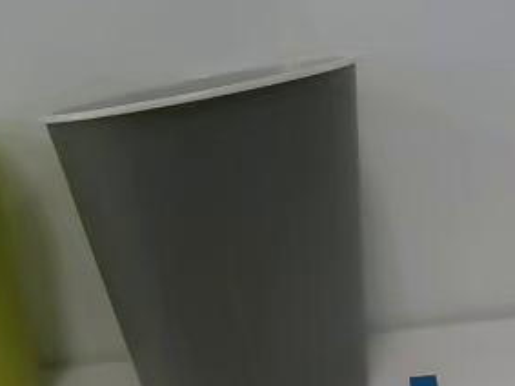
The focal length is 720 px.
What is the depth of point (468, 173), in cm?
56.0
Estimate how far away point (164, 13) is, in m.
0.541
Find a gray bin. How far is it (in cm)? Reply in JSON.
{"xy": [228, 248], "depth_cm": 40.4}
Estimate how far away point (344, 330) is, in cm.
46.1
